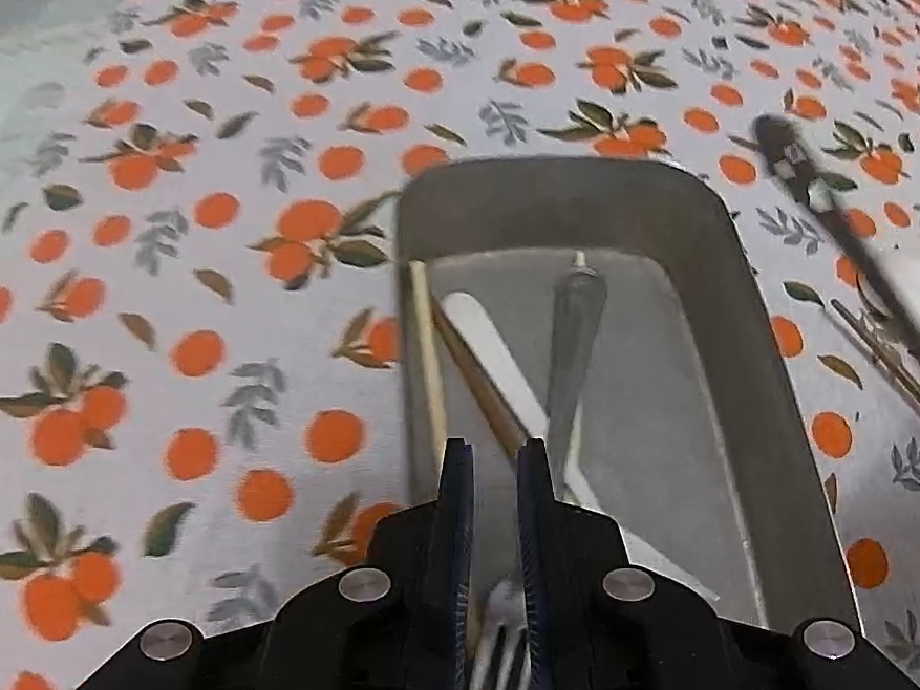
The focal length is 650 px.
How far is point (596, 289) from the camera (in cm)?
26.4
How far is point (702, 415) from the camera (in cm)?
23.9
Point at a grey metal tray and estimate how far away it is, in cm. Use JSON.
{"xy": [698, 454], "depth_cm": 23.0}
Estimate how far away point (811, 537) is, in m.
0.173
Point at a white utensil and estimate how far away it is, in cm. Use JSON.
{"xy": [465, 311], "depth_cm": 24.6}
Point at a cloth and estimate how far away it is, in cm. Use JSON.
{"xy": [179, 360], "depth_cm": 23.2}
